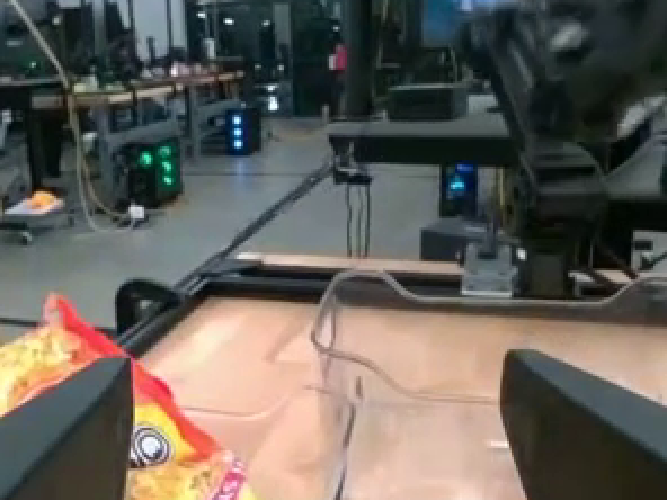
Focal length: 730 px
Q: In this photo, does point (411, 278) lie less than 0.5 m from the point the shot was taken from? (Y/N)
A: N
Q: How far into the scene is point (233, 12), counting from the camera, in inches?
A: It's 214.3 in away.
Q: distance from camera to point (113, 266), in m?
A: Roughly 3.417 m.
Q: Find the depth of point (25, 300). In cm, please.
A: Roughly 300.2 cm from the viewpoint.
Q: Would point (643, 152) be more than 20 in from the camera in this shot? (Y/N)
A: Y
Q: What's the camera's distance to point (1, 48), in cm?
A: Around 400.7 cm.
